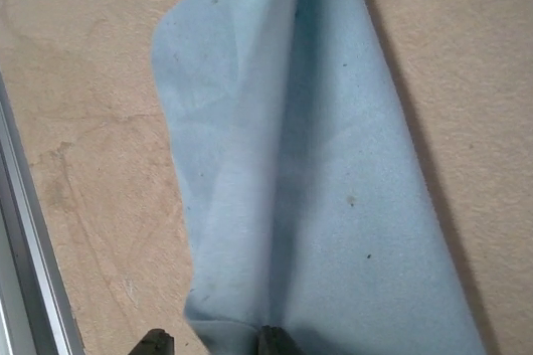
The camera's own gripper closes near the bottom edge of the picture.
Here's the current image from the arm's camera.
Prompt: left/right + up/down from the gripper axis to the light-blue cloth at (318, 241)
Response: Right 0.024 metres; up 0.024 metres

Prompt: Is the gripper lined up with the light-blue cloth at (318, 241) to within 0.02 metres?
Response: No

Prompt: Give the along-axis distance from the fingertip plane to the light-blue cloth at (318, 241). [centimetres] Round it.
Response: 1 centimetre

